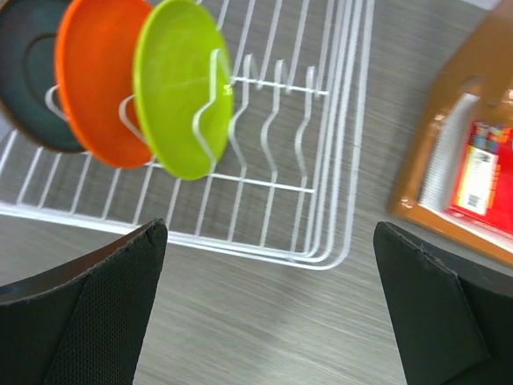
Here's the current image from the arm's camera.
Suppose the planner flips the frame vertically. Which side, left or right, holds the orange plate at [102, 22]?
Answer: Left.
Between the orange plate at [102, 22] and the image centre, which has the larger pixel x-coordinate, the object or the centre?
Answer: The centre.
